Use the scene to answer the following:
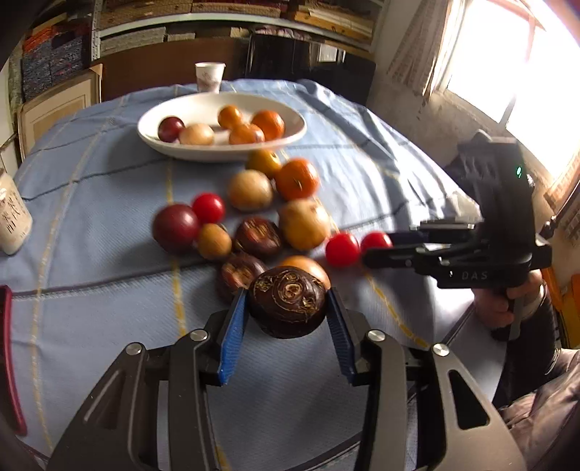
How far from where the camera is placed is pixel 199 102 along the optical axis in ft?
1.13

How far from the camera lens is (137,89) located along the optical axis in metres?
0.82

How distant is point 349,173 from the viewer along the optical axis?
1.007 feet

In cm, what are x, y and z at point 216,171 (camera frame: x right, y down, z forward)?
(-8.3, -8.0, 24.8)

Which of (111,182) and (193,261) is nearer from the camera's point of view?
(193,261)

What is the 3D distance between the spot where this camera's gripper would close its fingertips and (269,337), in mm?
35

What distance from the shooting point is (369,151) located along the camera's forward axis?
0.37 metres

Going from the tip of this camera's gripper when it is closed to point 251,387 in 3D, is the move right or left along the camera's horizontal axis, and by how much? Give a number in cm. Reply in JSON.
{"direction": "left", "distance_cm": 2.2}

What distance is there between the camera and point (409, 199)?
0.924 ft

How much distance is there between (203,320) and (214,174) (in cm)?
16.9

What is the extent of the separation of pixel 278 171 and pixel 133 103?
49.0 centimetres

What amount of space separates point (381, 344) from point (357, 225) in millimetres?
183

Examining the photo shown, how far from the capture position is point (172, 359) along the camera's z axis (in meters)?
0.06

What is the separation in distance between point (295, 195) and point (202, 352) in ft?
0.57

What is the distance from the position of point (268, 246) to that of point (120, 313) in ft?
0.43

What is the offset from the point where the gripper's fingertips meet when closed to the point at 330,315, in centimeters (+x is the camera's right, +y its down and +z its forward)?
(2.2, 0.4, -2.4)

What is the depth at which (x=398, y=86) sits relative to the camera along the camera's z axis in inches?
47.25

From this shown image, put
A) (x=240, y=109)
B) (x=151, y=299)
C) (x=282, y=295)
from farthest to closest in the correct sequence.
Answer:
(x=240, y=109) → (x=151, y=299) → (x=282, y=295)

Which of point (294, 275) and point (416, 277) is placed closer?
point (294, 275)

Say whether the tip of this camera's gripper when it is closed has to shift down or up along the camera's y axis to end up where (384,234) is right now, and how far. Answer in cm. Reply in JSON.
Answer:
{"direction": "up", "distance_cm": 3.9}

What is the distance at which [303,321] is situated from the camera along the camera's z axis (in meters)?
0.10

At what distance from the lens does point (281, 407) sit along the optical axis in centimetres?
10.7

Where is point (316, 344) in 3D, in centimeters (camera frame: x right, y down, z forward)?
(2.1, 7.2, 14.1)

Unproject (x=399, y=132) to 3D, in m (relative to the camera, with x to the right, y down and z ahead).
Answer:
(0.846, -0.804, 1.384)

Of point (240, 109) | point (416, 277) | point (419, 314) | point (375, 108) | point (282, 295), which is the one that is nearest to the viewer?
point (282, 295)

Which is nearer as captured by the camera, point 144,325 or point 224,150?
point 144,325

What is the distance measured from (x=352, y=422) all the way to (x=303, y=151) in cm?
33.1
